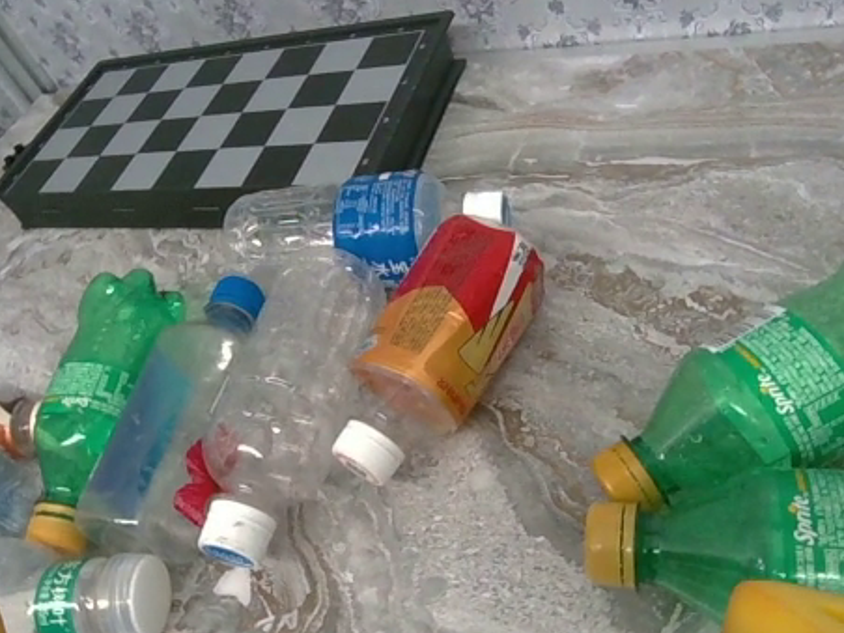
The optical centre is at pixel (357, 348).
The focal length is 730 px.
With x forward, y right, z down as the camera axes, give the position of the green bottle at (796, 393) relative to the gripper's fingertips in inches.
Answer: [6.4, 6.0, -0.8]
Find the displacement vector from the gripper fingertips to the green-and-white label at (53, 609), in inches, with components along the camera axes, x forward, y right, z down.
Answer: [9.1, -5.4, 3.2]
